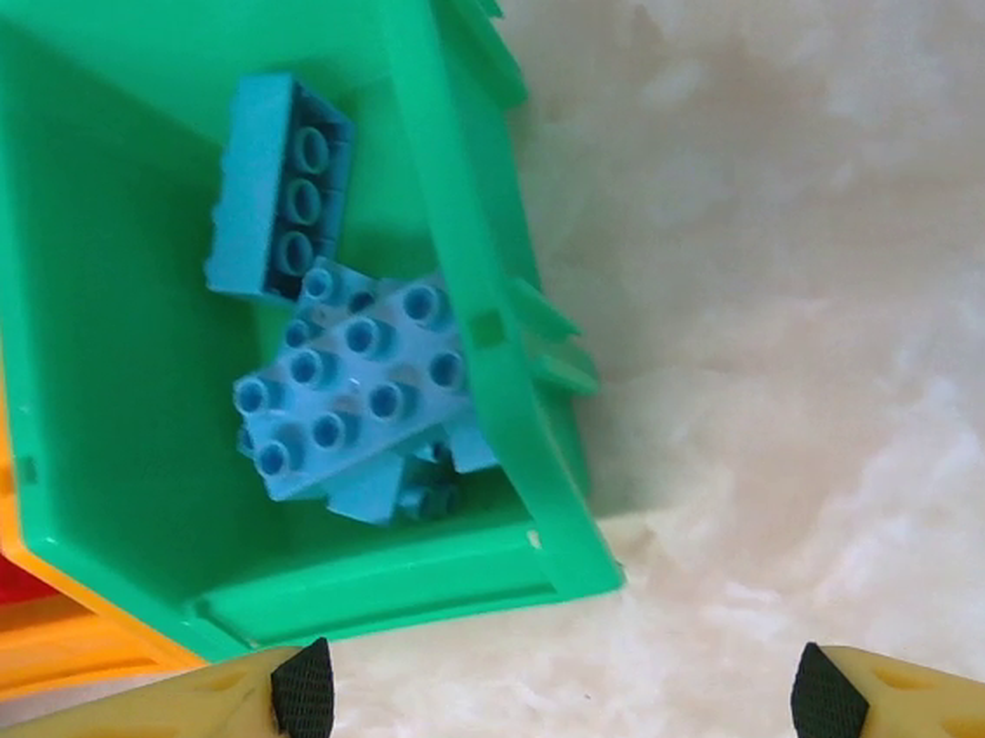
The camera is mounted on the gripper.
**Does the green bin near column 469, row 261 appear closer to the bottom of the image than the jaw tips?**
No.

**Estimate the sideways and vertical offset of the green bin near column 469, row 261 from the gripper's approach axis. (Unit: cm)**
It's 1.6 cm to the left and 4.5 cm up.

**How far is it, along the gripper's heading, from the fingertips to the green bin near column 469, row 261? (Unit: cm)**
About 5.5 cm along the axis.

